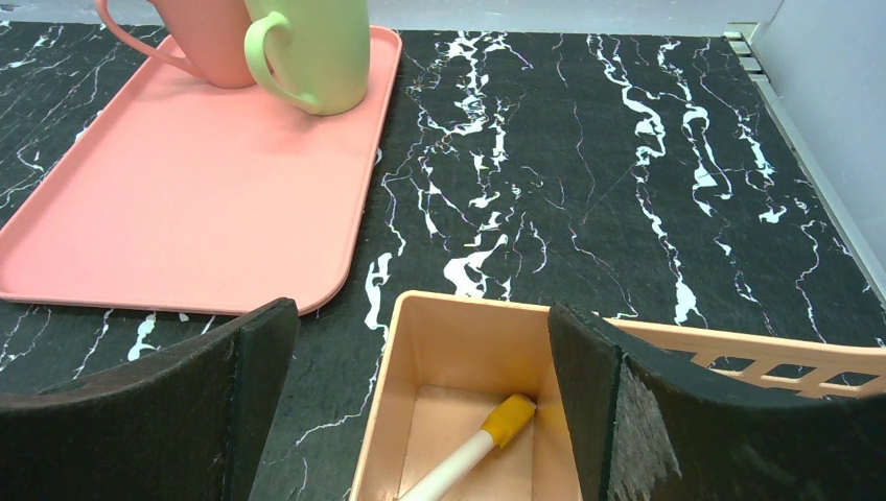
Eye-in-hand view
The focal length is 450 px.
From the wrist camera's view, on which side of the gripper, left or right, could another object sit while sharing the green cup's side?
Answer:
left
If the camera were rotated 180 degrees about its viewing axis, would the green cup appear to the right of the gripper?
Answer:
yes
